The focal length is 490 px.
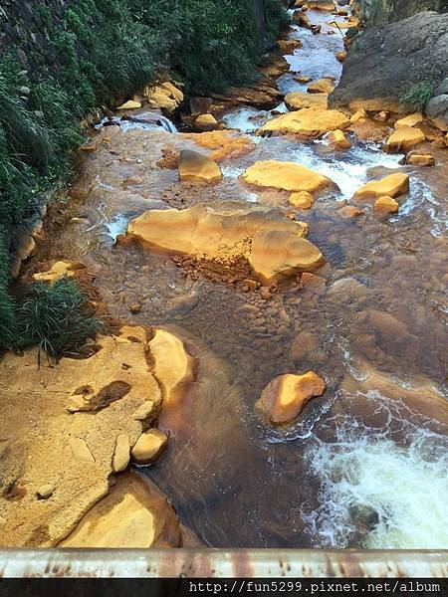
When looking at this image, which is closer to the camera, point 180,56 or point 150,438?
point 150,438

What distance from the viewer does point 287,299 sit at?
4668 mm

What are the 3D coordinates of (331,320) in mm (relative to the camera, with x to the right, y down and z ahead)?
(967, 202, 4434)

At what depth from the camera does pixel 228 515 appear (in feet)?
10.1

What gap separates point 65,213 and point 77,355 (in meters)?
2.53

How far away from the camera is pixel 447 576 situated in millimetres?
1435

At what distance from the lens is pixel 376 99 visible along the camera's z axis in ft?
28.1

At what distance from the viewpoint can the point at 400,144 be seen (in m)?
7.36

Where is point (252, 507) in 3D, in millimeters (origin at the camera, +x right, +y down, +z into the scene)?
(180, 1332, 3121)

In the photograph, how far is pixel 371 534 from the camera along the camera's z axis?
2.95 metres

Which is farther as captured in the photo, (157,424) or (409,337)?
(409,337)

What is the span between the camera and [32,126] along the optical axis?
227 inches

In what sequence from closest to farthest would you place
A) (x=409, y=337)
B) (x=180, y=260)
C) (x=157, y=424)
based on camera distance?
(x=157, y=424) < (x=409, y=337) < (x=180, y=260)

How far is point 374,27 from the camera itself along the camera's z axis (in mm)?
10484

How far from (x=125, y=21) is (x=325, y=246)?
22.7ft

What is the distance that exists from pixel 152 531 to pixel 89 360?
153 centimetres

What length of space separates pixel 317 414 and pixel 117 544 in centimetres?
165

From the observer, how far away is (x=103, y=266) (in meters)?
5.16

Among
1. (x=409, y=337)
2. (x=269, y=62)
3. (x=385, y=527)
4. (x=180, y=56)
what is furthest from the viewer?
(x=269, y=62)

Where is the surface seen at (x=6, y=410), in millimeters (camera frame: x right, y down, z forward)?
(-1541, 794, 3479)

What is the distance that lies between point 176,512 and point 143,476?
35 centimetres

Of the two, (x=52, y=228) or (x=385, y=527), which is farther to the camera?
(x=52, y=228)

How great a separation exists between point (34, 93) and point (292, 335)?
4.83m
